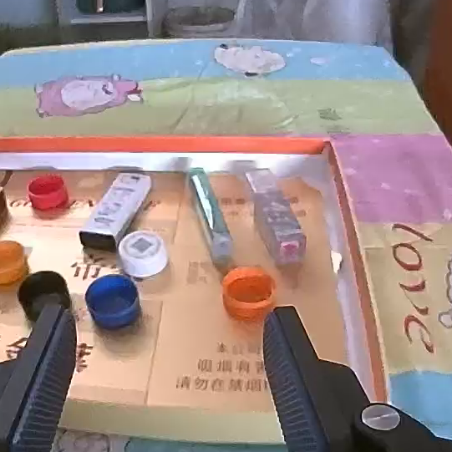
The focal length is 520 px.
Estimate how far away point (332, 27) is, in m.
1.427
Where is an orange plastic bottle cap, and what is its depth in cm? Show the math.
Location: (250, 289)
Edges: (222, 294), (274, 294)
Size in pixels = 274 − 222 = 52 px
Real size ≈ 3.0 cm
Depth = focal length × real size ÷ size in pixels = 520 × 3.0 ÷ 52 = 30.0 cm
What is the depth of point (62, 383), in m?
0.103
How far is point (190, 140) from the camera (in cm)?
39.3
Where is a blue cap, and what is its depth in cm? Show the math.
Location: (110, 300)
Edges: (88, 308), (138, 295)
Size in pixels = √((138 − 88)² + (308 − 295)²) = 52 px
Real size ≈ 3.0 cm
Depth = focal length × real size ÷ size in pixels = 520 × 3.0 ÷ 52 = 30.0 cm
